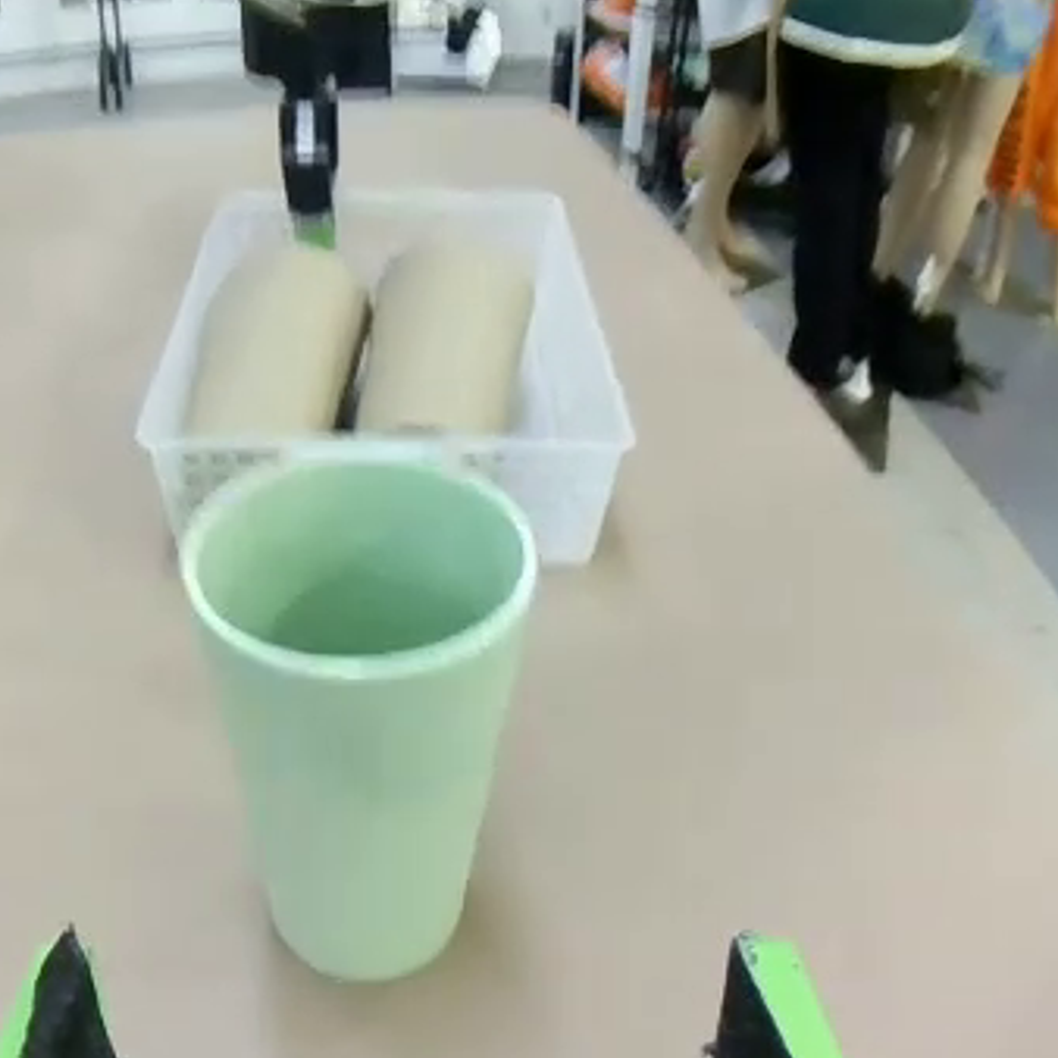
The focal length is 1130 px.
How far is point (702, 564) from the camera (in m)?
0.519
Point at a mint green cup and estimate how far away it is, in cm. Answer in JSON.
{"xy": [361, 586], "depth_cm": 32.5}
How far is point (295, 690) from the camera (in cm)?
25.3
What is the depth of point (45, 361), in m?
0.662
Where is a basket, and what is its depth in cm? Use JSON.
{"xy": [555, 461], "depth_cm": 46.8}
